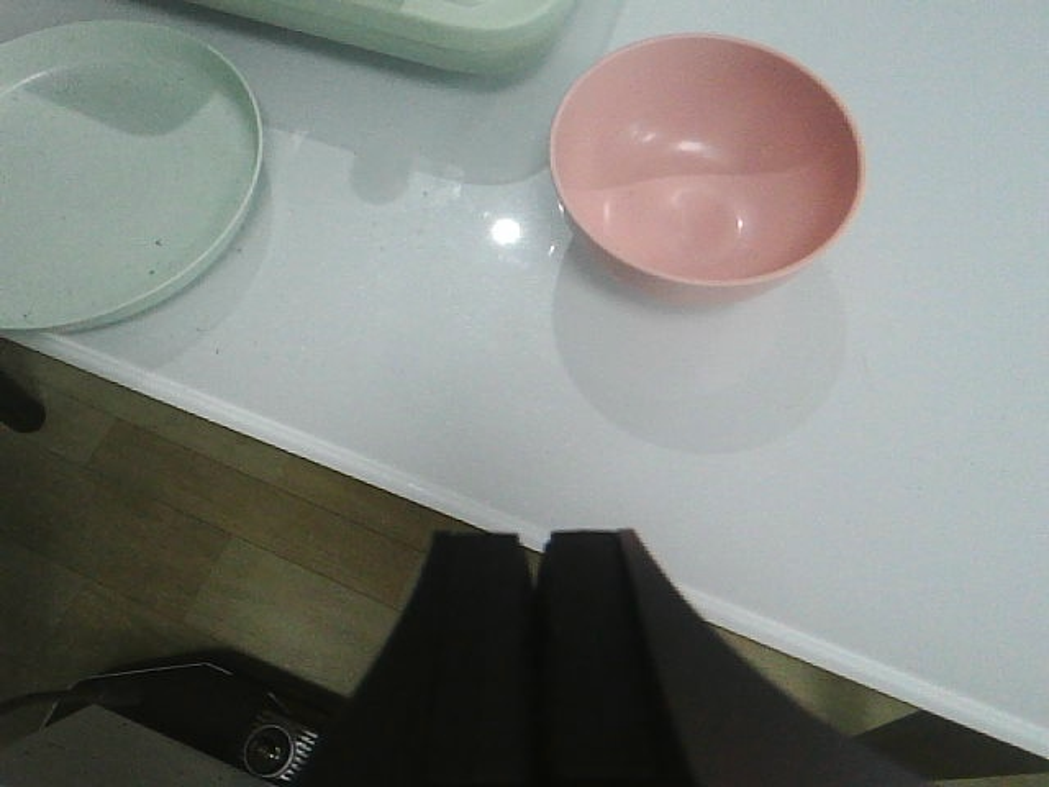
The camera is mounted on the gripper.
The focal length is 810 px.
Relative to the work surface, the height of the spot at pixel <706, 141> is 0.9 inches.
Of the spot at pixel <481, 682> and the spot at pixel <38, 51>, the spot at pixel <38, 51> is lower.
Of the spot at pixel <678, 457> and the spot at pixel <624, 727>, the spot at pixel <678, 457> is lower.
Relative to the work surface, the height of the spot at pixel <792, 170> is 0.9 inches.
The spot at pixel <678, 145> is 1.0 inches above the work surface.
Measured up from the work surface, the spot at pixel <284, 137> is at 0.0 inches.
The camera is 13.2 inches above the work surface.
